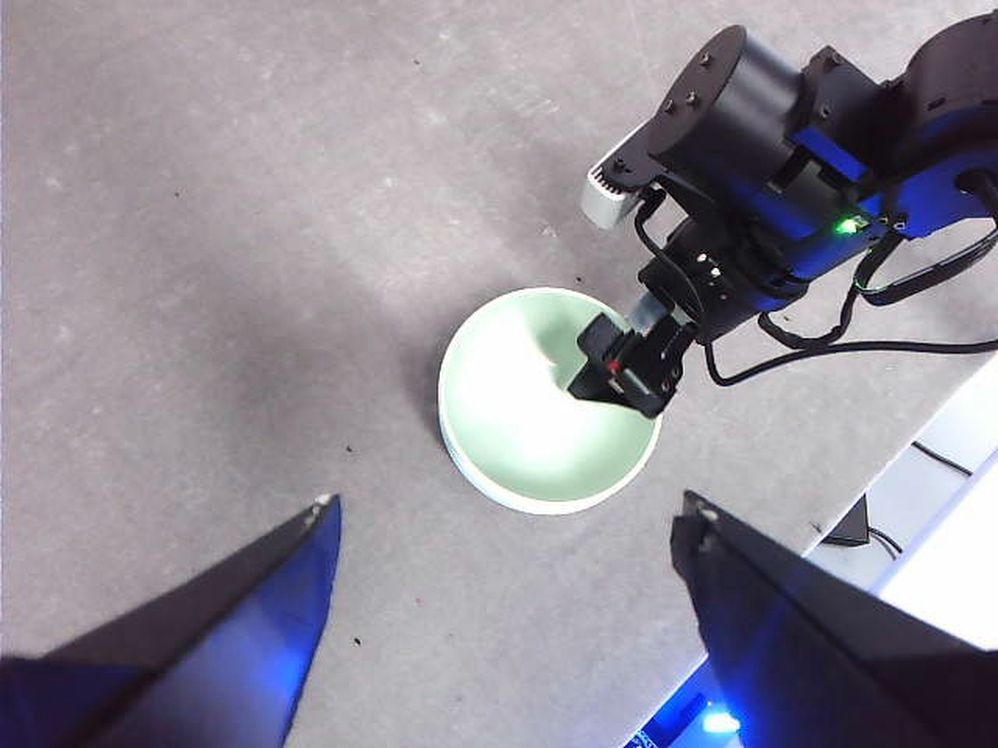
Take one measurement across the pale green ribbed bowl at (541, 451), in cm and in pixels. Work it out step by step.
Actual size ≈ 14.7 cm
Edges: (505, 296), (580, 508)
Size in the image = sqrt((580 - 505)^2 + (508 - 296)^2) = 225 px
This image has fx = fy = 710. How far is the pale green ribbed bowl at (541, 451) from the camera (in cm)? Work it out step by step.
Depth = focal length * actual size / size in the image = 710 * 14.7 / 225 = 46.4 cm
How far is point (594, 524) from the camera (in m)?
0.482
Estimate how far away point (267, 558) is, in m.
0.101
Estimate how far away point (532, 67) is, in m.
0.624
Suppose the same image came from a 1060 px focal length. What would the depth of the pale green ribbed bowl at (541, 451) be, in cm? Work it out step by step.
Depth = focal length * actual size / size in the image = 1060 * 14.7 / 225 = 69.3 cm
